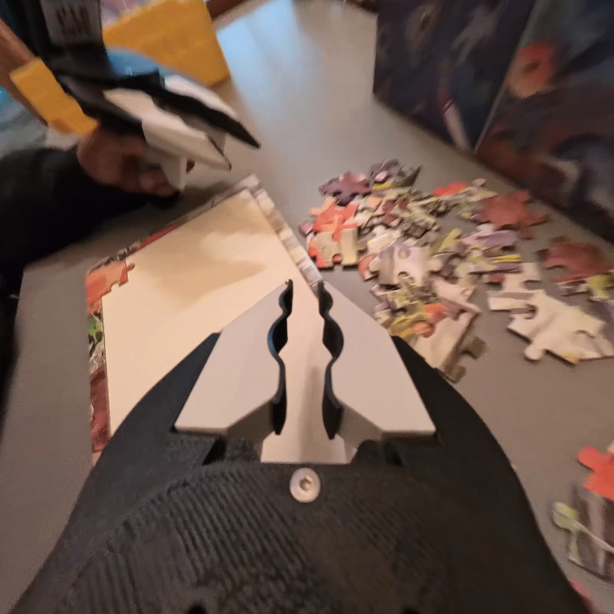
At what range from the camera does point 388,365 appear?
0.267 ft

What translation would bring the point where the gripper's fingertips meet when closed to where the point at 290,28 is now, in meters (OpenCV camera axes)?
(-0.028, -0.454, 0.280)

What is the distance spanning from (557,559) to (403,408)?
0.128m

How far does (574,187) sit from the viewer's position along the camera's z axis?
16.7cm

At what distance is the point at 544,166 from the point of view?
0.581 ft

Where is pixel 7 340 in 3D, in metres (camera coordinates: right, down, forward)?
(-0.317, 0.035, 0.272)

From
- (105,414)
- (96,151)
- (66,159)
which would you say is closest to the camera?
(105,414)

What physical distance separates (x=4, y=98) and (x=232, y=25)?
571.2cm

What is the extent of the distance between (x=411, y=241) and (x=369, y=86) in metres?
0.235

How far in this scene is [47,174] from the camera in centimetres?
26.6

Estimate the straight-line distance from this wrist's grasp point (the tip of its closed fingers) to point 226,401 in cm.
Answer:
9.4

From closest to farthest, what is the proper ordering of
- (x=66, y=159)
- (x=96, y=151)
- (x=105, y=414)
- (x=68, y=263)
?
(x=105, y=414), (x=96, y=151), (x=66, y=159), (x=68, y=263)

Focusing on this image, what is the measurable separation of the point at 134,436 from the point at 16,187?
1.212 ft

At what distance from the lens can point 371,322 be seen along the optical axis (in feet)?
0.330

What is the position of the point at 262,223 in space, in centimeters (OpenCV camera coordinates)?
(-4.3, -8.2, 25.2)

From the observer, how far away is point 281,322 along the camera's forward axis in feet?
0.339

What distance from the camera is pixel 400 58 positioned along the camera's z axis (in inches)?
9.37

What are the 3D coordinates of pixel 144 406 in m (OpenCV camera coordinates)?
(-0.043, 0.027, 0.069)

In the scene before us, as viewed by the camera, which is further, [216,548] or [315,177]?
[315,177]

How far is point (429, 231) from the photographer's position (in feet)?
0.651

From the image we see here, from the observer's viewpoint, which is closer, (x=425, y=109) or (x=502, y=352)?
(x=502, y=352)

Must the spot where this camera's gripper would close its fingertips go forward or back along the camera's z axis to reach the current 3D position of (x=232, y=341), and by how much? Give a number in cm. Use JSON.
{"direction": "back", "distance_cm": 6.2}

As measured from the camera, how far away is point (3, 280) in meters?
0.320

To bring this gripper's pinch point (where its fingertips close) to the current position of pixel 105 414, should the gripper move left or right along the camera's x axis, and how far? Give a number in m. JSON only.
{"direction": "left", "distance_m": 0.159}

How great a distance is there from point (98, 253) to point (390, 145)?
0.341m

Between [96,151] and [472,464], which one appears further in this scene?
[96,151]

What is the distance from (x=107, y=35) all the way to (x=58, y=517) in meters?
0.522
